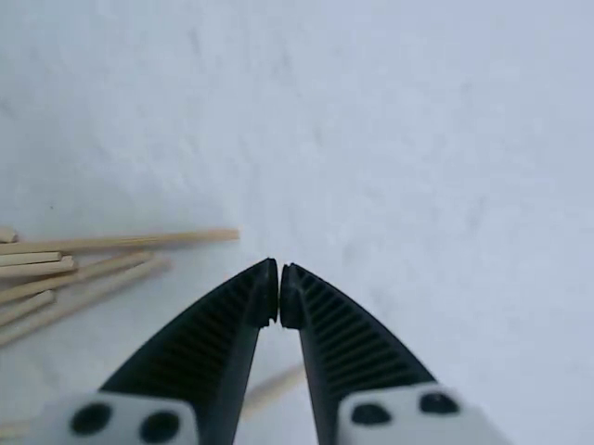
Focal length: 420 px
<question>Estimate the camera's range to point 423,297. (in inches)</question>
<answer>Its depth is about 7.7 in.</answer>
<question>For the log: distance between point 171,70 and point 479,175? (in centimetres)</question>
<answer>Estimated: 14.6 cm.</answer>
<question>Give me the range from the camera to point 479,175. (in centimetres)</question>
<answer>19.0 cm from the camera.</answer>
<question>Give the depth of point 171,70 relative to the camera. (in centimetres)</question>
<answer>18.8 cm from the camera.</answer>
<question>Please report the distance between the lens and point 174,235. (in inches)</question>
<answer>Depth: 7.6 in.</answer>
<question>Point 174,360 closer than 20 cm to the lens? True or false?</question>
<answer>true</answer>
